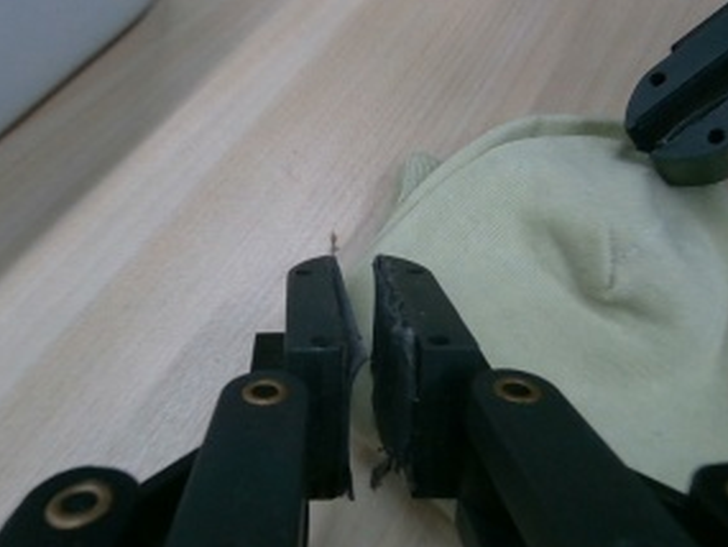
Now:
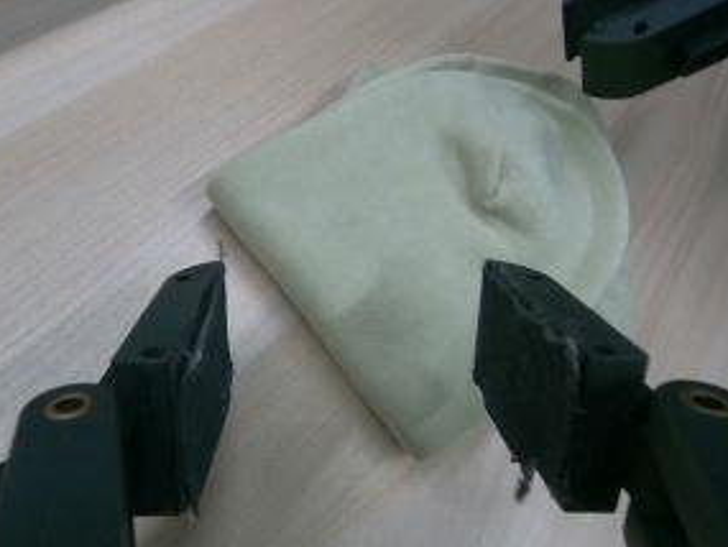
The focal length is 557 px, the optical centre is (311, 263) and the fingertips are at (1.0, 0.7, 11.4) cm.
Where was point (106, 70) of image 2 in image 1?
[137, 232]
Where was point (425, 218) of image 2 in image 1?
[530, 336]
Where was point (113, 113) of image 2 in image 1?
[155, 282]
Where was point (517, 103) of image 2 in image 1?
[609, 165]
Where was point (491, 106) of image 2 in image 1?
[579, 175]
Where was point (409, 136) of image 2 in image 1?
[488, 233]
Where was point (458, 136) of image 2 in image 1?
[549, 219]
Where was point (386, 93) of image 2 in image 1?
[449, 186]
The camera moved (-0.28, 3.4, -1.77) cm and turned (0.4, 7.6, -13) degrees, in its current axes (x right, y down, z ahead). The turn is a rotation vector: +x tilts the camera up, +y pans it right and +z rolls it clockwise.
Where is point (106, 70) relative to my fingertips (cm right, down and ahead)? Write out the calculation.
Match in image 1: (137, 232)
Lens distortion: small
Without the rotation = (137, 232) rotated by (-0.4, -7.6, 13) degrees = (65, 185)
Parallax in y = 185 − 70 = 115 px
Pixels from centre = 185 − 263 = -78 px
Depth = (focal length × move down − pixels from centre × move ahead) / parallax = (557 × 3.4 − (-78) × (-1.77)) / 115 = (1893.8 − 138.06) / 115 = 1755.74 / 115 = 15.3 cm
Right of the camera = (x − centre x) × depth / focal length = (106 − 311) × 15.3 / 557 = -5.6 cm
Down from the camera = (y − centre y) × depth / focal length = (70 − 263) × 15.3 / 557 = -5.3 cm
From the fingertips = (right, down, depth) − fingertips = (-5.6, -5.3, 15.3) − (1.0, 0.7, 11.4) = (-6.6, -6.0, 3.9) cm
Between the fingers? no
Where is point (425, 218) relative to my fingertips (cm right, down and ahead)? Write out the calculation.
Match in image 1: (530, 336)
Lens distortion: small
Without the rotation = (530, 336) rotated by (-0.4, -7.6, 13) degrees = (428, 374)
Parallax in y = 374 − 218 = 156 px
Pixels from centre = 374 − 263 = 111 px
Depth = (focal length × move down − pixels from centre × move ahead) / parallax = (557 × 3.4 − 111 × (-1.77)) / 156 = (1893.8 − (-196.47)) / 156 = 2090.27 / 156 = 13.4 cm
Right of the camera = (x − centre x) × depth / focal length = (425 − 311) × 13.4 / 557 = 2.7 cm
Down from the camera = (y − centre y) × depth / focal length = (218 − 263) × 13.4 / 557 = -1.1 cm
From the fingertips = (right, down, depth) − fingertips = (2.7, -1.1, 13.4) − (1.0, 0.7, 11.4) = (1.7, -1.8, 2.0) cm
Between the fingers? no
